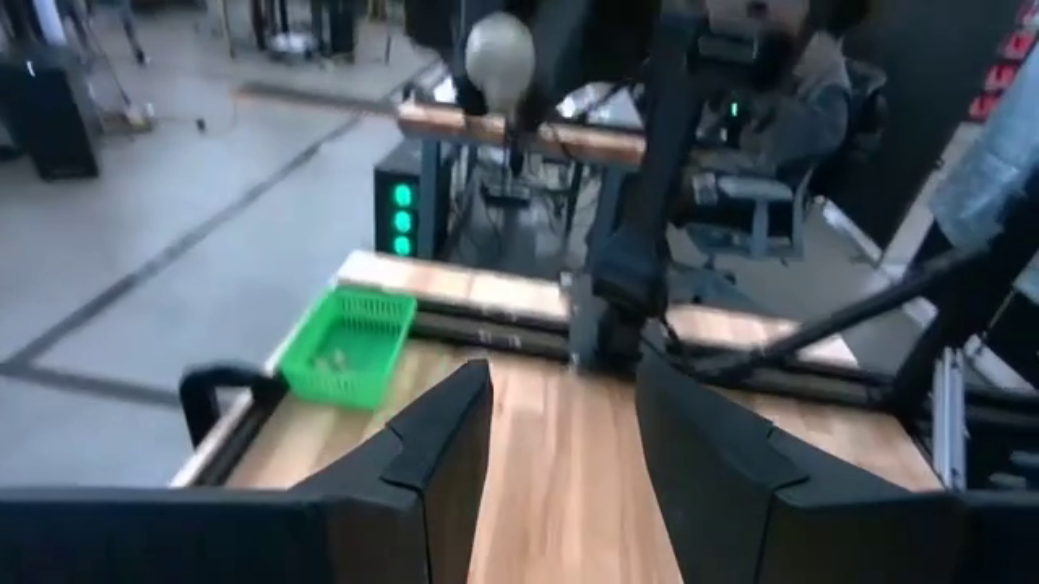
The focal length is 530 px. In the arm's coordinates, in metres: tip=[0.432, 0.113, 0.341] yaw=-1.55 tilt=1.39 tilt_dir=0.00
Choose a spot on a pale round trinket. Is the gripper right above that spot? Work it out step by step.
Pale round trinket: at (499, 52)
Going straight down, the gripper lands: below the image
Gap right in the image ≈ -0.021 m
Gap up in the image ≈ 0.040 m
Image right, in the arm's axes = (cos(yaw), sin(yaw)) = (cos(-1.55), sin(-1.55)) = (0.021, -1.000)
Image up, in the arm's axes = (-sin(yaw), cos(yaw)) = (1.000, 0.021)
Move = gap right * image right + gap up * image up = -0.021 * (0.021, -1.000) + 0.040 * (1.000, 0.021) = (0.040, 0.022) m
Goal = tip + move = (0.432, 0.113) + (0.040, 0.022) = (0.472, 0.135) m
Length of the move = sqrt(0.040^2 + 0.022^2) = 0.046 m
Lined up (within 0.02 m)? 0.046 >= 0.02, so no
